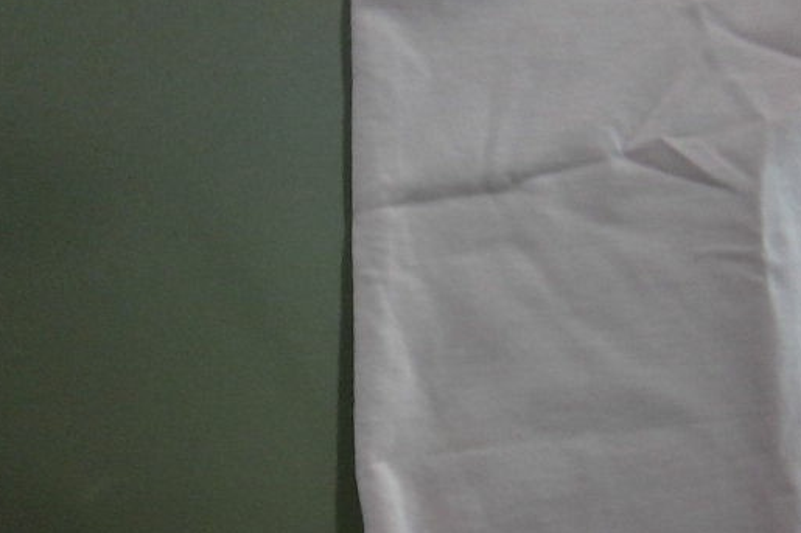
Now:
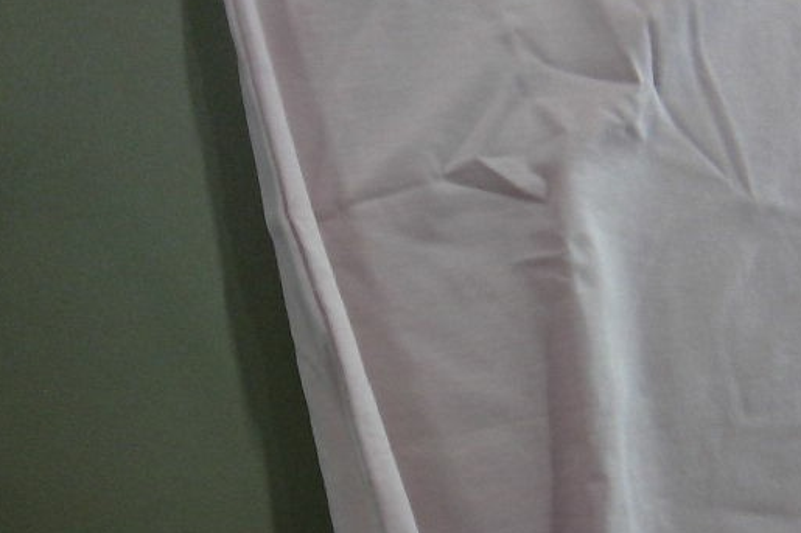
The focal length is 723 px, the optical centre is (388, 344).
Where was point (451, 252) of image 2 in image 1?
[629, 236]
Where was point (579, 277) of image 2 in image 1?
[768, 270]
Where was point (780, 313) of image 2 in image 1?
out of view
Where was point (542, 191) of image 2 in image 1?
[730, 177]
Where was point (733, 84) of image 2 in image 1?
out of view
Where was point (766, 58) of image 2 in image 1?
out of view
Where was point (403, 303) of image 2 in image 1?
[575, 288]
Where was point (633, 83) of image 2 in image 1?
out of view
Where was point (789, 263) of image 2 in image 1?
out of view
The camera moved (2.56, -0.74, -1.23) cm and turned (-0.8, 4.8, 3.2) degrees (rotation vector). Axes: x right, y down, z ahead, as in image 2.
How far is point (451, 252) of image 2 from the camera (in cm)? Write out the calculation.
In image 1: (629, 236)
Lens distortion: small
Without the rotation = (629, 236) rotated by (0.8, -4.8, -3.2) degrees = (557, 217)
Shift in x = 557 - 451 = 106 px
Pixels from centre = 557 - 388 = 169 px
Depth = (focal length * move right - pixels from centre * move ahead) / shift = (723 * 2.56 - 169 * (-1.23)) / 106 = (1850.88 - (-207.87)) / 106 = 2058.75 / 106 = 19.4 cm
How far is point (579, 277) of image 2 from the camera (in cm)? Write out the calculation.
In image 1: (768, 270)
Lens distortion: small
Without the rotation = (768, 270) rotated by (0.8, -4.8, -3.2) degrees = (690, 244)
Shift in x = 690 - 579 = 111 px
Pixels from centre = 690 - 388 = 302 px
Depth = (focal length * move right - pixels from centre * move ahead) / shift = (723 * 2.56 - 302 * (-1.23)) / 111 = (1850.88 - (-371.46)) / 111 = 2222.34 / 111 = 20.0 cm
